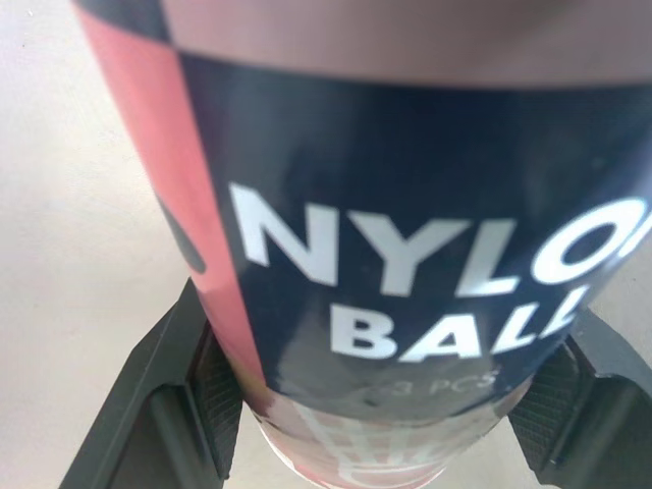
1. Which is at a greater distance from the camera, the point at (54,283) or the point at (546,464)?
1. the point at (546,464)
2. the point at (54,283)
2
2. Tell me if the point at (448,108) is nearer to the camera than 2 centimeters.
1. No
2. Yes
1
3. How far from the camera would you say the point at (236,404) is?
1. 7.1 centimeters
2. 34.0 centimeters
3. 15.6 centimeters
1
4. Roughly how far is the point at (236,404) from the point at (54,283) in the actual scene?
1. 32.2 centimeters
2. 6.0 centimeters
3. 10.5 centimeters
4. 18.4 centimeters
3
